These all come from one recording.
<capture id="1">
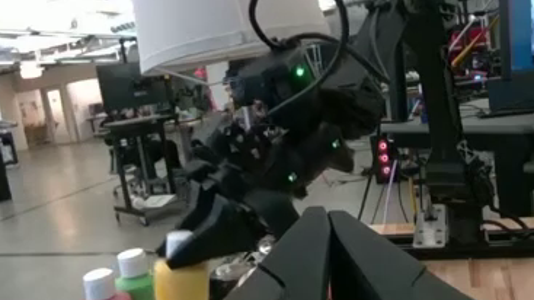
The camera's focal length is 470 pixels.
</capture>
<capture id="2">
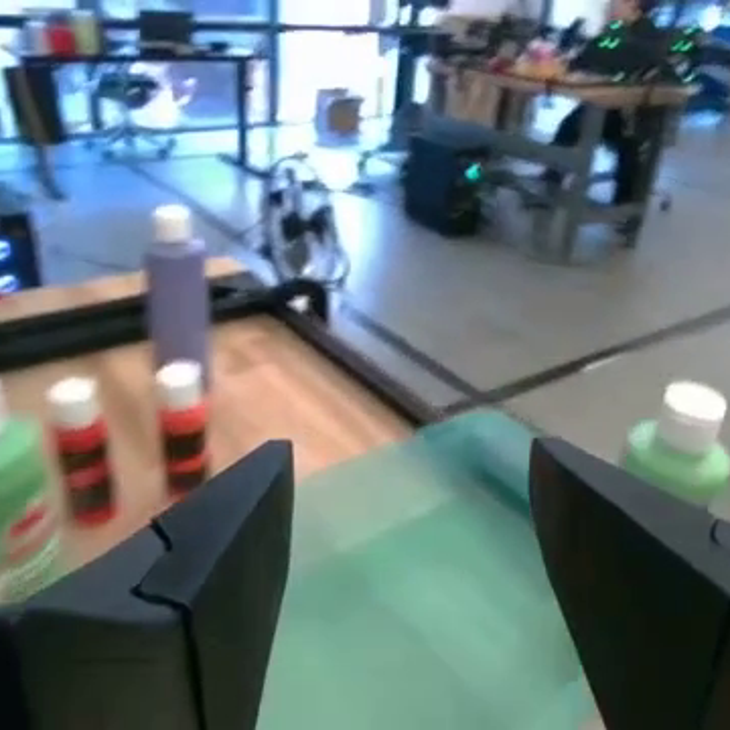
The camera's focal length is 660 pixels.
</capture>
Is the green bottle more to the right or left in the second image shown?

right

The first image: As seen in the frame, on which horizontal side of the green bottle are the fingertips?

right

